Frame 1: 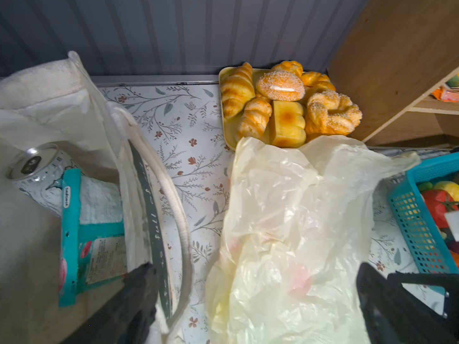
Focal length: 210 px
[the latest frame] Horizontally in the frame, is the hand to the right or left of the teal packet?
right
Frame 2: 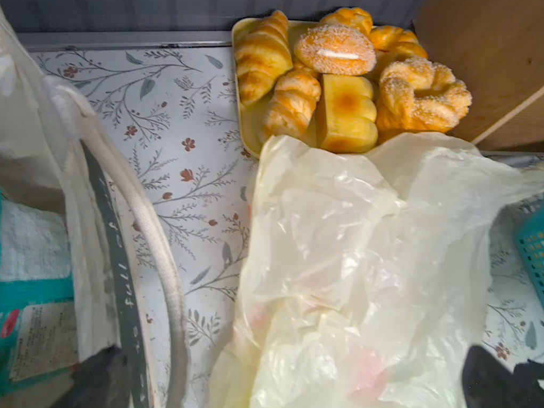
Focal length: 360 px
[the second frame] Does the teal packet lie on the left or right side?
left
